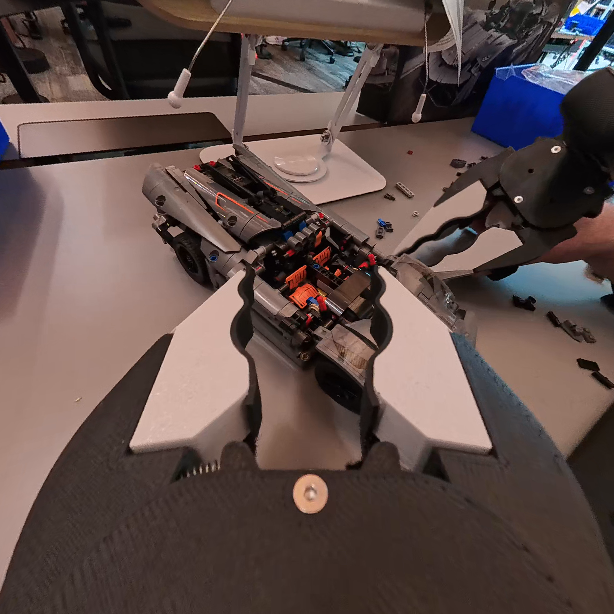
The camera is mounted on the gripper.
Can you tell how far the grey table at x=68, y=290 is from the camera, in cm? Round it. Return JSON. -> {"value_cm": 23}
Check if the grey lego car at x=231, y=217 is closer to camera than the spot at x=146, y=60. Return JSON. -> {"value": true}
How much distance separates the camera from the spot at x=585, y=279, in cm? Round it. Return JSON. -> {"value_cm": 33}
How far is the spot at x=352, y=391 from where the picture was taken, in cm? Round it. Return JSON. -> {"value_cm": 18}
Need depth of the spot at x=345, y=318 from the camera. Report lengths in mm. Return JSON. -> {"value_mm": 207}
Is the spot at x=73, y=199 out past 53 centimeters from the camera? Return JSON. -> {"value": false}
